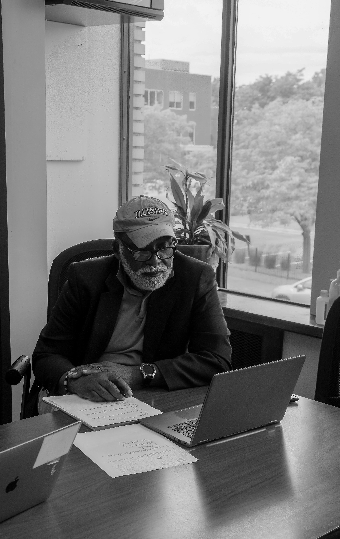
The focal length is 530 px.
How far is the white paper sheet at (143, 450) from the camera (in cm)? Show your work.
Edges: (73, 442), (197, 460)
Real size ≈ 29.0 cm
Apparent size = √((197 - 73)² + (460 - 442)²) = 125 px
Distance from the camera = focal length × real size / apparent size = 530 × 29.0 / 125 = 123.0 cm
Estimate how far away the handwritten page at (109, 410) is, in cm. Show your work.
Edges: (56, 408), (160, 411)
Real size ≈ 28.7 cm
Apparent size = √((160 - 56)² + (411 - 408)²) = 104 px
Distance from the camera = focal length × real size / apparent size = 530 × 28.7 / 104 = 146.3 cm
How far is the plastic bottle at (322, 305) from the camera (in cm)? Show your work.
Edges: (323, 289), (320, 324)
Real size ≈ 16.4 cm
Apparent size = √((323 - 320)² + (324 - 289)²) = 35 px
Distance from the camera = focal length × real size / apparent size = 530 × 16.4 / 35 = 248.3 cm
